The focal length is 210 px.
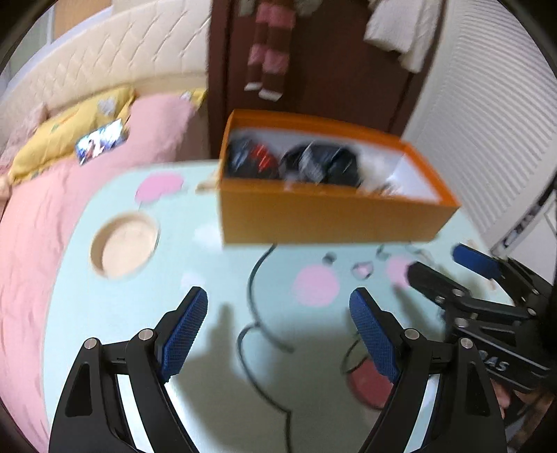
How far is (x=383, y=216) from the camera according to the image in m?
0.160

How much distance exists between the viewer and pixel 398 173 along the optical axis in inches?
10.74

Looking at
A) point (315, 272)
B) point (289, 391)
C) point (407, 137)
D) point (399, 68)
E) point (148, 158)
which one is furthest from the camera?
point (407, 137)

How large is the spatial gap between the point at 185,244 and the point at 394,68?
34.73 inches

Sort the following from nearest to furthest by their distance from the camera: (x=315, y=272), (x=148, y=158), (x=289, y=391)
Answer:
(x=289, y=391) < (x=315, y=272) < (x=148, y=158)

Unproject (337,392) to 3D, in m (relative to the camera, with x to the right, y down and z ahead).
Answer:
(0.042, 0.108, 0.111)

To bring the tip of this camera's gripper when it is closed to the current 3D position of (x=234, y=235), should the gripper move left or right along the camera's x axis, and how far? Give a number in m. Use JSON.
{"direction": "left", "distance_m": 0.032}

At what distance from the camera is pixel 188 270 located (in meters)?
0.158

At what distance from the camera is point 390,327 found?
0.073 metres

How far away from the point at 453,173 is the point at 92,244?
897 millimetres

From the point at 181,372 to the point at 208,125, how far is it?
32.83 inches

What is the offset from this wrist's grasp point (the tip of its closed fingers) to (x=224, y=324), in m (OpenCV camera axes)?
(-0.035, 0.029, 0.005)

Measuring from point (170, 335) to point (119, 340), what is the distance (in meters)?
0.094

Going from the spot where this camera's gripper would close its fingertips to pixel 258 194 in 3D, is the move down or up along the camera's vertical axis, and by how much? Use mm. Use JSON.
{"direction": "up", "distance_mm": 58}

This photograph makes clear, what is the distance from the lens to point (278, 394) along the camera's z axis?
10.8cm

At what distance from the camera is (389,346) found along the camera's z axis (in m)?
0.064

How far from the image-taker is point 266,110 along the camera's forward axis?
710 millimetres

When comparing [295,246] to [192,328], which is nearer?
[192,328]

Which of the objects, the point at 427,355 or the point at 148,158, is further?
the point at 148,158

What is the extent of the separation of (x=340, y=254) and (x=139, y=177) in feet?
0.827

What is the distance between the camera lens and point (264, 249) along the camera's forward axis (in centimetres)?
17.9

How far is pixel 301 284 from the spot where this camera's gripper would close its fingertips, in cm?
3.9

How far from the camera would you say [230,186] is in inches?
4.98

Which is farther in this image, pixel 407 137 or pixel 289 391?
pixel 407 137

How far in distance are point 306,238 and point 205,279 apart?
0.289 feet

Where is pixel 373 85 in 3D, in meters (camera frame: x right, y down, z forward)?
(0.367, -0.551, 0.598)

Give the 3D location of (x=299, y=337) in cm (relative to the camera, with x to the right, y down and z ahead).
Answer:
(1.6, 7.3, 13.6)
